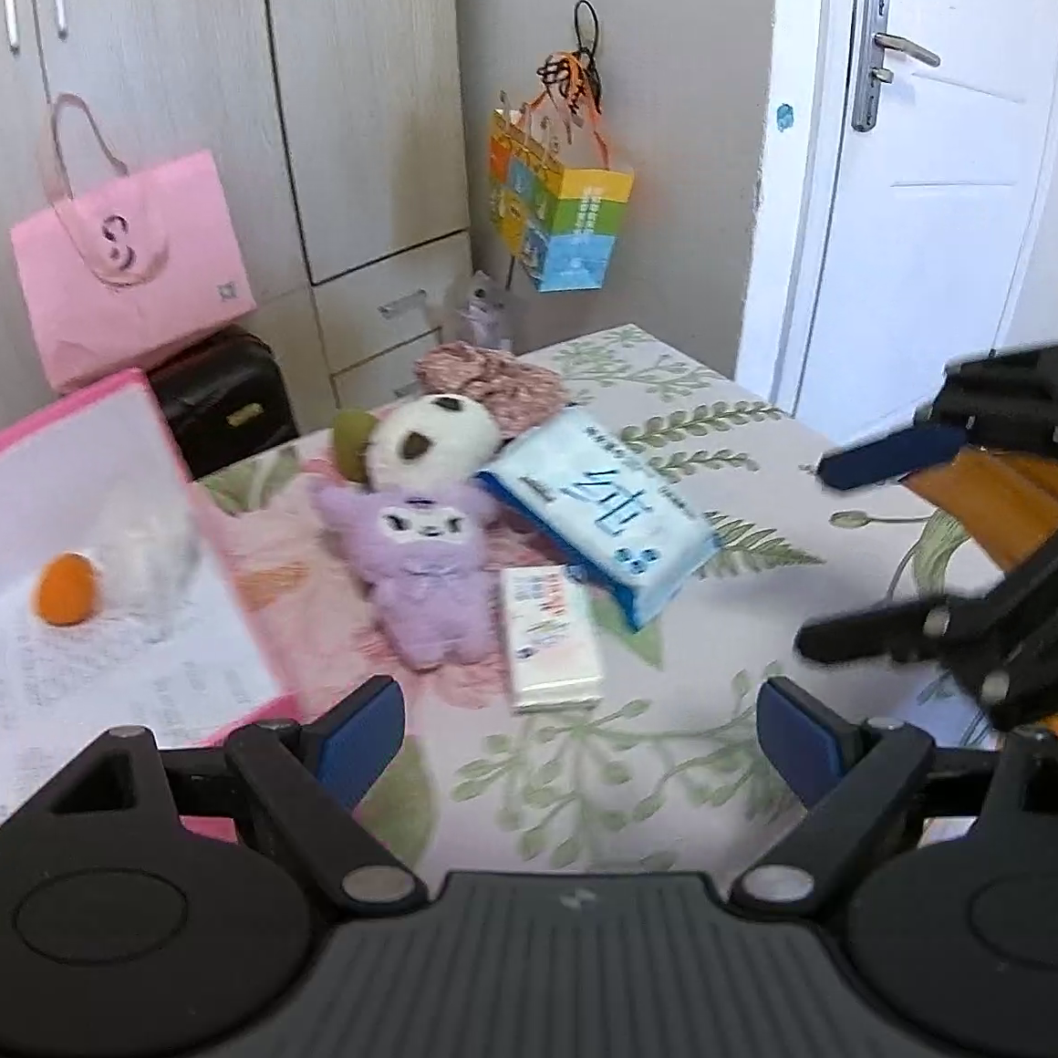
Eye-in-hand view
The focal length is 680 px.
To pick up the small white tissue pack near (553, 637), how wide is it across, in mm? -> around 44 millimeters
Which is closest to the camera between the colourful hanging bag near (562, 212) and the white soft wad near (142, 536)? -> the white soft wad
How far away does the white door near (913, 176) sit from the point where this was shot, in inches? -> around 33.5 inches
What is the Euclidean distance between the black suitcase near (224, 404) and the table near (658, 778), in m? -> around 0.790 meters
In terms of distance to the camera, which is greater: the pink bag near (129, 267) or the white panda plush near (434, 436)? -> the pink bag
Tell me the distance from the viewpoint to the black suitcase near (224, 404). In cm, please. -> around 82.6 centimeters
